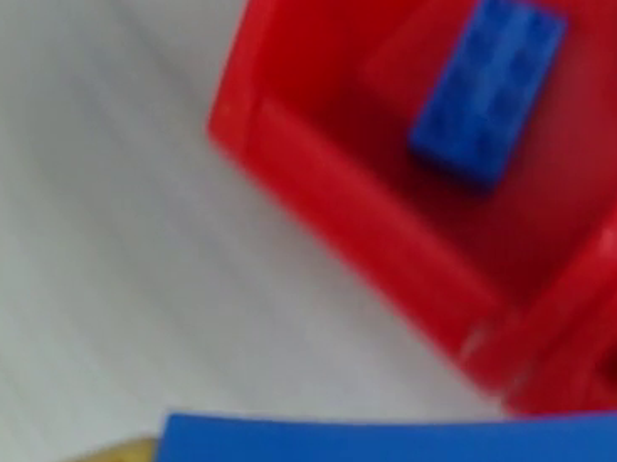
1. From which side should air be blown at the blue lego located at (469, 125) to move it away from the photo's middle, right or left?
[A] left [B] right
A
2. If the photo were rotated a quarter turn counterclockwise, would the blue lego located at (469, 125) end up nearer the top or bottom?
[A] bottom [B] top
B
